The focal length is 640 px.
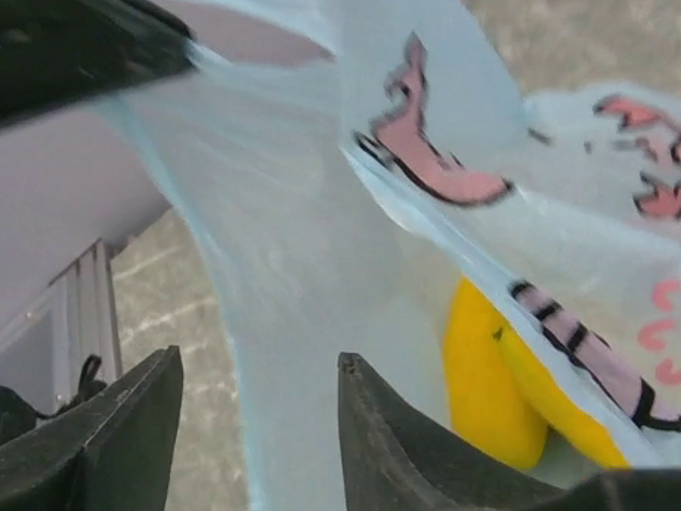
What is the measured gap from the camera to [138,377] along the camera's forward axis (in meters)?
0.118

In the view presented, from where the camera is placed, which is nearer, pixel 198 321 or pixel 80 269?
pixel 198 321

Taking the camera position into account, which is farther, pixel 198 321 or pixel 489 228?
pixel 198 321

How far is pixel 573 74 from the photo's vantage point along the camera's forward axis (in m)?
0.462

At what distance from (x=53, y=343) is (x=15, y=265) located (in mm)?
110

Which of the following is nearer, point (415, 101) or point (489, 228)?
point (489, 228)

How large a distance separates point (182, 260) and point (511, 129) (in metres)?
0.452

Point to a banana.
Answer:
(486,377)

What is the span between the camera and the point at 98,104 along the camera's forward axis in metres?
0.192

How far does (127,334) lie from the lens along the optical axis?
61.5cm

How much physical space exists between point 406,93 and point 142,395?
11.7cm

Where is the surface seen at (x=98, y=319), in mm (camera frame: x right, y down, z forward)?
(-255, 67, 649)

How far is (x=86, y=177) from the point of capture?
2.187 ft

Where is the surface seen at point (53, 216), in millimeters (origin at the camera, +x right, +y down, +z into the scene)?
(-318, -44, 685)

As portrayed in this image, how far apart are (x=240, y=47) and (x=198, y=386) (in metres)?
0.329

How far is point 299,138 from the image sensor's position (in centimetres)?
21.2

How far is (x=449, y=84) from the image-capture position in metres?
0.200

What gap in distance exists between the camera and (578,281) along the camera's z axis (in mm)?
164
